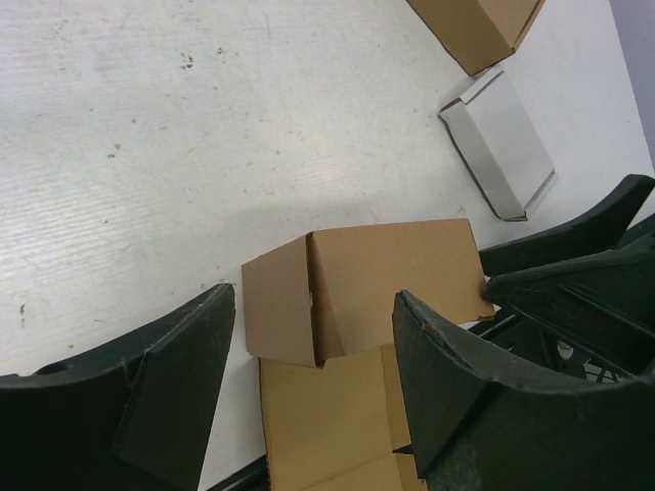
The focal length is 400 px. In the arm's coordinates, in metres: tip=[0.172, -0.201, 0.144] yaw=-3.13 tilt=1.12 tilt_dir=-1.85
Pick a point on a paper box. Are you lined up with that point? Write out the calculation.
Paper box: at (319, 294)
Where the gripper would land if lowered vertically: (218, 301)
Error right in the picture ≈ 0.019 m
Error up in the picture ≈ 0.003 m
Picture right, in the arm's axes = (cos(yaw), sin(yaw)) = (cos(-3.13), sin(-3.13)) = (-1.000, -0.012)
Picture up, in the arm's axes = (-sin(yaw), cos(yaw)) = (0.012, -1.000)
Move = error right * picture right + error up * picture up = 0.019 * (-1.000, -0.012) + 0.003 * (0.012, -1.000) = (-0.019, -0.003) m
Target = tip + move = (0.172, -0.201) + (-0.019, -0.003) = (0.153, -0.204) m
Distance to move = sqrt((-0.019)^2 + (-0.003)^2) = 0.019 m
Lined up (within 0.02 m)? 0.019 < 0.02, so yes
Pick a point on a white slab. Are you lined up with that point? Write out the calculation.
White slab: at (299, 127)
Where the gripper would land if lowered vertically: (218, 301)
Error right in the picture ≈ 0.054 m
Error up in the picture ≈ 0.132 m
Picture right, in the arm's axes = (cos(yaw), sin(yaw)) = (cos(-3.13), sin(-3.13)) = (-1.000, -0.012)
Picture up, in the arm's axes = (-sin(yaw), cos(yaw)) = (0.012, -1.000)
Move = error right * picture right + error up * picture up = 0.054 * (-1.000, -0.012) + 0.132 * (0.012, -1.000) = (-0.052, -0.133) m
Target = tip + move = (0.172, -0.201) + (-0.052, -0.133) = (0.120, -0.334) m
Distance to move = sqrt((-0.052)^2 + (-0.133)^2) = 0.143 m
Lined up (within 0.02 m)? 0.143 >= 0.02, so no
